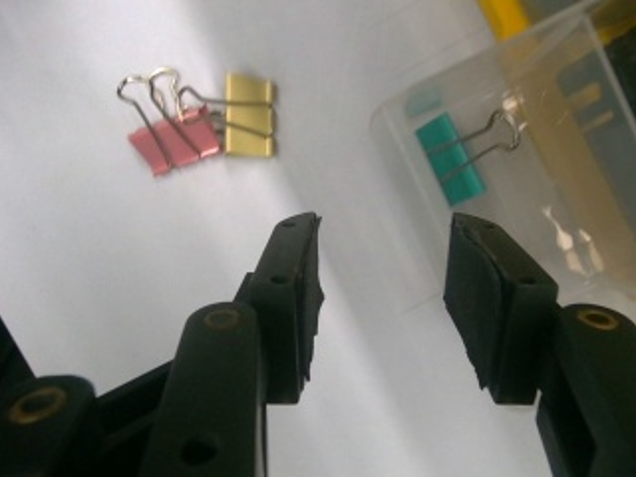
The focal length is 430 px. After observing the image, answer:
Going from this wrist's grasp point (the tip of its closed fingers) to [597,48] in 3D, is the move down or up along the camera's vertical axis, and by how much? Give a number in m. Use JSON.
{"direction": "up", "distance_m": 0.070}

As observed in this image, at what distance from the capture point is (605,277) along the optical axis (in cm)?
23.1

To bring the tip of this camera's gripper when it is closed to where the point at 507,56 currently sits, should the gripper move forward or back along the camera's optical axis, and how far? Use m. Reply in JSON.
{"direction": "forward", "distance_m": 0.040}

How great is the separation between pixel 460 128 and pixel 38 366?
0.284 meters

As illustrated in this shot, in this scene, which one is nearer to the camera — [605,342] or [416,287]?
[605,342]

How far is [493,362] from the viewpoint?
81 millimetres

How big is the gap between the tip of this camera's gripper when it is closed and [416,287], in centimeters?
14.1

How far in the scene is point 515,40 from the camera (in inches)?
5.34

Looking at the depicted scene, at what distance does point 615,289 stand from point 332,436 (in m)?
0.181

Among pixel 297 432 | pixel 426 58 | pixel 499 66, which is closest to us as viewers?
pixel 499 66

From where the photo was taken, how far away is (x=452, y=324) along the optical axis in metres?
0.244

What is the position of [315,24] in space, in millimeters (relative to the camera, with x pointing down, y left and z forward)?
(-120, 1, 242)

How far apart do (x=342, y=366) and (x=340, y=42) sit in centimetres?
18.5

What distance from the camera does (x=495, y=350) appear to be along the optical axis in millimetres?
80

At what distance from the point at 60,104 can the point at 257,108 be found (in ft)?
0.384

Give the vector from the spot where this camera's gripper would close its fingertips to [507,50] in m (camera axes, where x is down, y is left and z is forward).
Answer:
(-0.073, -0.048, 0.032)

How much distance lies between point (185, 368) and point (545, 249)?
228 mm

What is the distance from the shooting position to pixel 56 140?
259mm

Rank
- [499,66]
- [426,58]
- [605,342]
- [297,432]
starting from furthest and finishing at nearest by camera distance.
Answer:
[297,432] > [426,58] > [499,66] > [605,342]

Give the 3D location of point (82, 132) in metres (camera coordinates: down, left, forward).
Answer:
(-0.061, 0.135, 0.257)

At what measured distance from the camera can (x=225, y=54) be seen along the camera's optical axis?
0.811 feet

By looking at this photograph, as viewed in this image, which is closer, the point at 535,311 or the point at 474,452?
the point at 535,311

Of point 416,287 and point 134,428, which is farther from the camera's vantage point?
point 416,287

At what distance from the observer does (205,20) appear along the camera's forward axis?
0.810 ft

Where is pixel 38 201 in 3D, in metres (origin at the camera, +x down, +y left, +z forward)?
(-0.021, 0.162, 0.261)

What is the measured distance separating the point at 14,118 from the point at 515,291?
290 millimetres

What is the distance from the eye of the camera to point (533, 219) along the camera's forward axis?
23.6 centimetres
